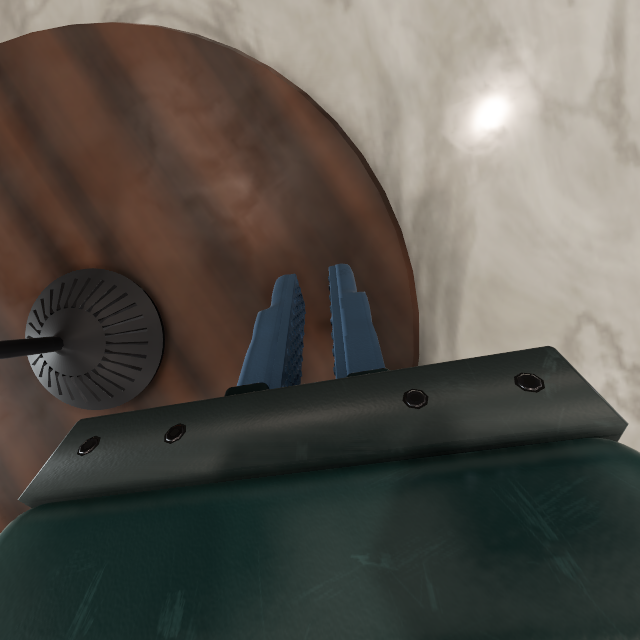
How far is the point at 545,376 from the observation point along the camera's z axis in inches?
2.22

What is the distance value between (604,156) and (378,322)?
0.659 ft

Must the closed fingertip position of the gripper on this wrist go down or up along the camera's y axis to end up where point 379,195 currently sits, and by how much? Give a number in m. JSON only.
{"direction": "up", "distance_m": 0.060}

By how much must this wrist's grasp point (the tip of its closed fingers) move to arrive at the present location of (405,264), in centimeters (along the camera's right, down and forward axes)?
(5.5, -1.8, 3.6)

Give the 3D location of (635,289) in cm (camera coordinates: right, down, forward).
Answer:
(22.2, -2.1, 21.3)

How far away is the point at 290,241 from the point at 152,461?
0.152 m

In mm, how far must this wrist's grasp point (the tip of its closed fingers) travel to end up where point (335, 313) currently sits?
43

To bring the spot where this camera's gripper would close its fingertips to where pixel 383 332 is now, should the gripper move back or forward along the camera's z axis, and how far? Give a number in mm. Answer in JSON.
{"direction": "forward", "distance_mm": 37}

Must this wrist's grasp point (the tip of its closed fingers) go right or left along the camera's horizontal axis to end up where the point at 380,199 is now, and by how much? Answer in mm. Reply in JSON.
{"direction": "right", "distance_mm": 39}

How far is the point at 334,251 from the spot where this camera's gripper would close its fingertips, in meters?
0.047

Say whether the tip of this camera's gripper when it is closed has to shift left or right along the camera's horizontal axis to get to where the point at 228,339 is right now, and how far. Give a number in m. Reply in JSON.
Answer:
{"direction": "left", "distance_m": 0.056}

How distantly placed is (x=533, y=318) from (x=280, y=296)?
0.625ft

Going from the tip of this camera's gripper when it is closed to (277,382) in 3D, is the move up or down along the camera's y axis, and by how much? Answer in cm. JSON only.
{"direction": "down", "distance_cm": 3.5}

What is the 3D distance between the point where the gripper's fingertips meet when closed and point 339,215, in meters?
0.062

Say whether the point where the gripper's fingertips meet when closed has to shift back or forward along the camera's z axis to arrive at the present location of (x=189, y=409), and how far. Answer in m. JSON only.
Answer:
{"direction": "back", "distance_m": 0.082}

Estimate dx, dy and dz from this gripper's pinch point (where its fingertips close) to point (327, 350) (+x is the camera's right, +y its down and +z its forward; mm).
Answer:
(6, 36, 39)

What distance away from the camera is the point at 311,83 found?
219 mm

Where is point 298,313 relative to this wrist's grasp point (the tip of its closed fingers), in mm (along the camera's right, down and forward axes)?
(-8, 14, -17)

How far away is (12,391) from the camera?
0.199 meters

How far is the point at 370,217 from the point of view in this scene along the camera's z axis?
0.188 m
